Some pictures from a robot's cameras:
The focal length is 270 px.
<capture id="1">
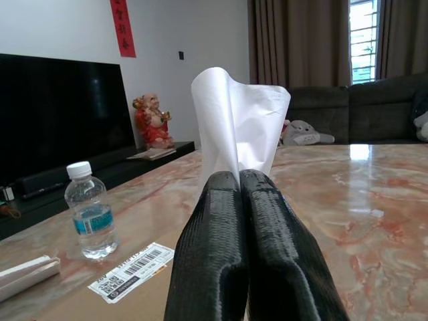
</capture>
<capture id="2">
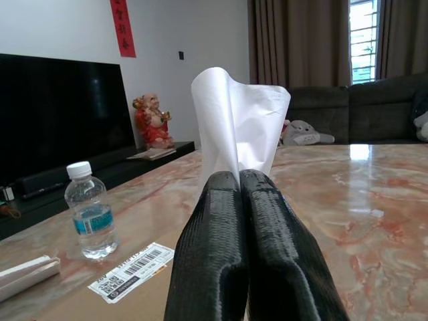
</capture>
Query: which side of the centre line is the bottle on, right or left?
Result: left
